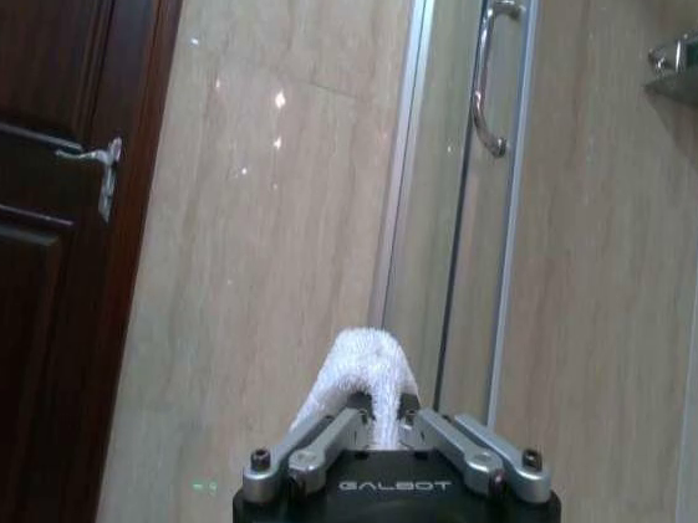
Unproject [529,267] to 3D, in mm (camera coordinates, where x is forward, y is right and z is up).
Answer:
(989, 453, -12)

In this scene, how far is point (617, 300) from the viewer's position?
1024 millimetres

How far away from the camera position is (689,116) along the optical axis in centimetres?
108.4

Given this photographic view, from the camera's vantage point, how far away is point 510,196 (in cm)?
48.4

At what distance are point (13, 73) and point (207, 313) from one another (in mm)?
618

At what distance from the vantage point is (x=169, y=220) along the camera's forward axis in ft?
2.872

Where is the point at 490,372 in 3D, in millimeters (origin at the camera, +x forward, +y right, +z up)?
(462, 167, -97)

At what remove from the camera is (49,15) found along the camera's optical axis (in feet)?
3.157

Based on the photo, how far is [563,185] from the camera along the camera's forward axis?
3.338 feet

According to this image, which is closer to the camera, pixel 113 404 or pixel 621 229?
pixel 113 404

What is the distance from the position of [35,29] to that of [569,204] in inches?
52.22

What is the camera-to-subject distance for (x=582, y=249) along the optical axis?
3.335ft

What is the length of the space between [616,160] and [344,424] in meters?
1.163

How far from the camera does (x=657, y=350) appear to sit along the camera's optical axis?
3.379ft

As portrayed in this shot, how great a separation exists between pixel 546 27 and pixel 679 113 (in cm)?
43.2

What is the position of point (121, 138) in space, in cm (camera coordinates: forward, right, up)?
(96.4, -53.4, 21.7)

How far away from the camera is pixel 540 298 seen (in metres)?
0.990

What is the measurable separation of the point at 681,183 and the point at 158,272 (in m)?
1.343

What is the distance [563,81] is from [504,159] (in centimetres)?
69.3
